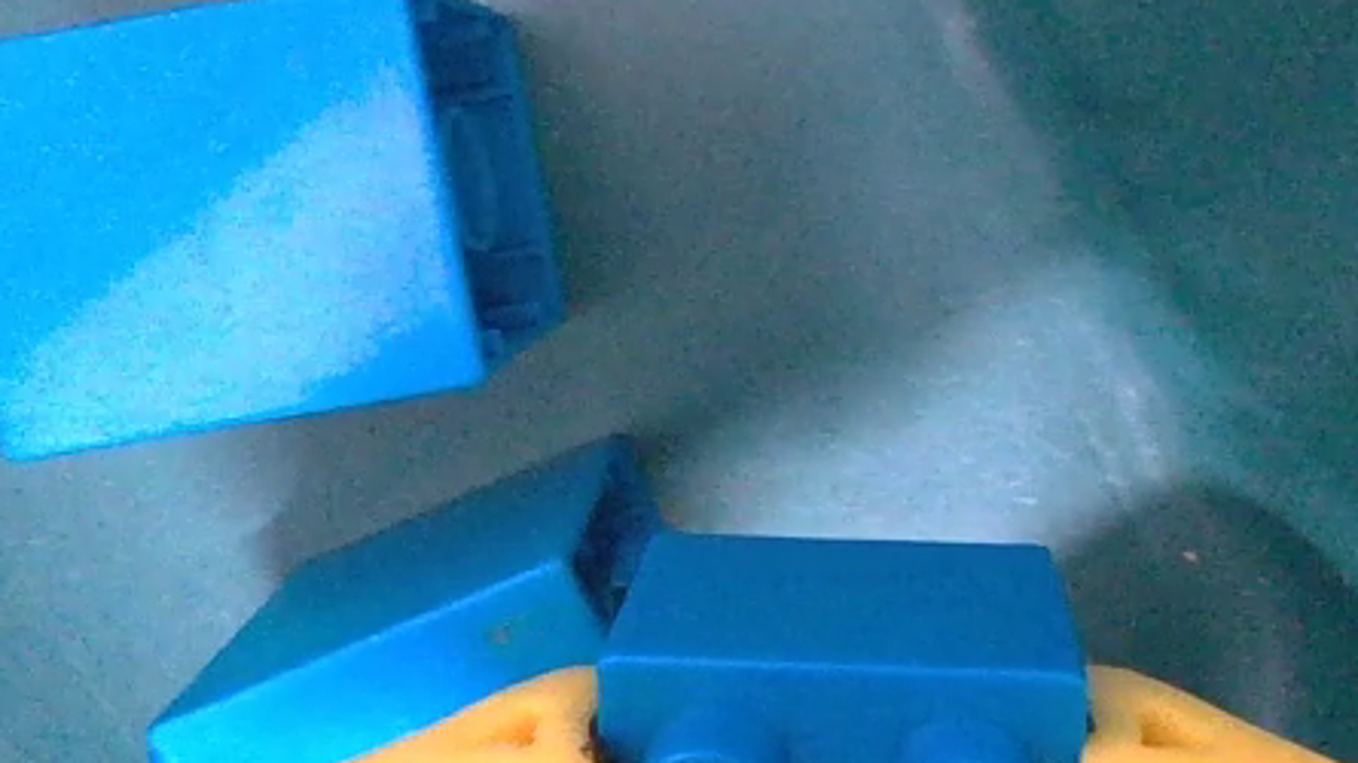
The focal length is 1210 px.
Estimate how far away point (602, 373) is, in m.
0.125
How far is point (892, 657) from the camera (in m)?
0.077
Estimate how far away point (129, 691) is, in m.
0.130
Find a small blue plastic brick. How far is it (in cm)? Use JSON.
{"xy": [251, 209], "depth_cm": 9.0}
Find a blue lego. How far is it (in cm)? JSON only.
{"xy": [392, 630], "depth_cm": 9.8}
